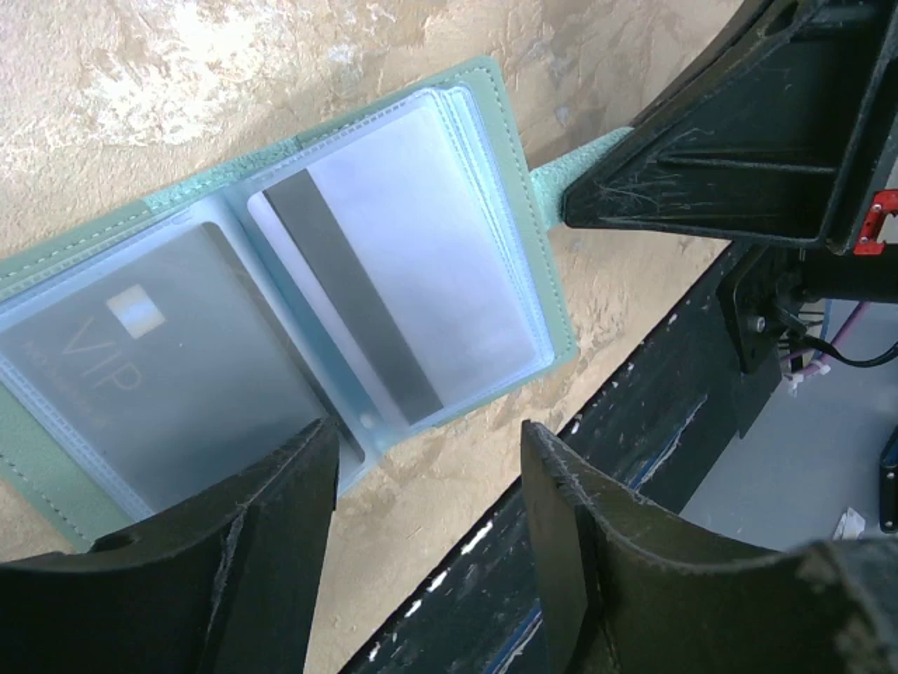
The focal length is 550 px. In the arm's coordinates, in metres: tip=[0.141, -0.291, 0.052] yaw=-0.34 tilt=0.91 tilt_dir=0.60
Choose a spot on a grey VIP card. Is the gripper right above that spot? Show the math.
Grey VIP card: pixel (142, 365)
Where the gripper would land: (381, 411)
Error right in the image ≈ -0.062 m
Error up in the image ≈ 0.020 m
Image right, in the arm's axes = (cos(yaw), sin(yaw)) = (cos(-0.34), sin(-0.34)) = (0.943, -0.333)
Image up, in the arm's axes = (-sin(yaw), cos(yaw)) = (0.333, 0.943)
Move = error right · image right + error up · image up = -0.062 · (0.943, -0.333) + 0.020 · (0.333, 0.943) = (-0.052, 0.040) m
New position = tip + move = (0.141, -0.291) + (-0.052, 0.040) = (0.089, -0.251) m
Length of the move = √((-0.052)² + 0.040²) = 0.066 m
Lined up (within 0.02 m)? 0.066 ≥ 0.02, so no
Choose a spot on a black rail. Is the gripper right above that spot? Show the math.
Black rail: pixel (632, 423)
Where the gripper would land: (381, 411)
Error right in the image ≈ 0.158 m
Error up in the image ≈ -0.038 m
Image right, in the arm's axes = (cos(yaw), sin(yaw)) = (cos(-0.34), sin(-0.34)) = (0.943, -0.333)
Image up, in the arm's axes = (-sin(yaw), cos(yaw)) = (0.333, 0.943)
Move = error right · image right + error up · image up = 0.158 · (0.943, -0.333) + (-0.038) · (0.333, 0.943) = (0.136, -0.088) m
New position = tip + move = (0.141, -0.291) + (0.136, -0.088) = (0.277, -0.379) m
Length of the move = √(0.136² + (-0.088)²) = 0.162 m
Lined up (within 0.02 m)? 0.162 ≥ 0.02, so no
